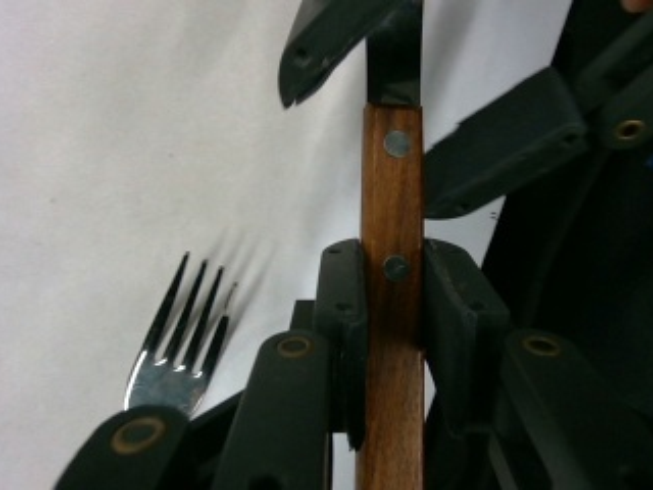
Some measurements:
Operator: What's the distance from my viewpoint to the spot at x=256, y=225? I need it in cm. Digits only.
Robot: 15.2
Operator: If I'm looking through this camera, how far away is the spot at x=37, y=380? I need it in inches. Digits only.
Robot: 5.7
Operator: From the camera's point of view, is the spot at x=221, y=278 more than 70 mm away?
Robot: yes
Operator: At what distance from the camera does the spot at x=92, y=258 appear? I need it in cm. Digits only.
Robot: 14.6
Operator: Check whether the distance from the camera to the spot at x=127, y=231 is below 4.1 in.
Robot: no
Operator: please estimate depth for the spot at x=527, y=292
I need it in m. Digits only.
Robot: 0.216
